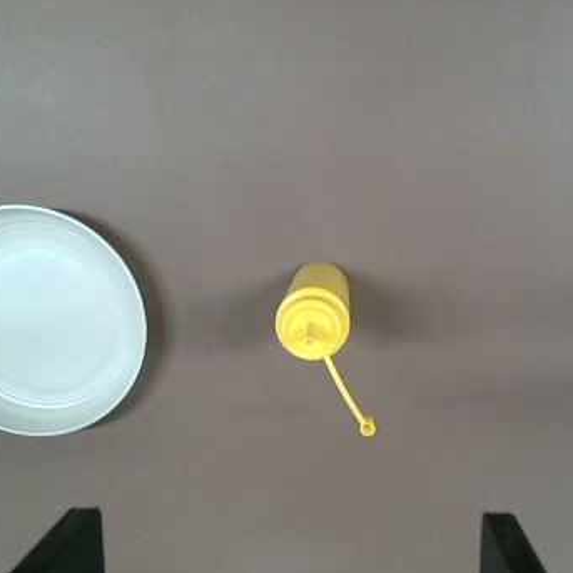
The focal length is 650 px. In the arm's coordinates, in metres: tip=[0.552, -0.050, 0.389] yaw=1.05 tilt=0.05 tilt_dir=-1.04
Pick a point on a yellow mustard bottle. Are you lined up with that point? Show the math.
Yellow mustard bottle: at (313, 314)
Spot straight below the gripper: (328, 325)
Gap right in the picture ≈ -0.009 m
Gap up in the picture ≈ 0.006 m
Picture right, in the arm's axes = (cos(yaw), sin(yaw)) = (cos(1.05), sin(1.05)) = (0.498, 0.867)
Picture up, in the arm's axes = (-sin(yaw), cos(yaw)) = (-0.867, 0.498)
Move = gap right · picture right + gap up · picture up = -0.009 · (0.498, 0.867) + 0.006 · (-0.867, 0.498) = (-0.010, -0.005) m
Goal = tip + move = (0.552, -0.050) + (-0.010, -0.005) = (0.542, -0.055) m
Length of the move = √((-0.010)² + (-0.005)²) = 0.011 m
Lined up (within 0.02 m)? 0.011 < 0.02, so yes
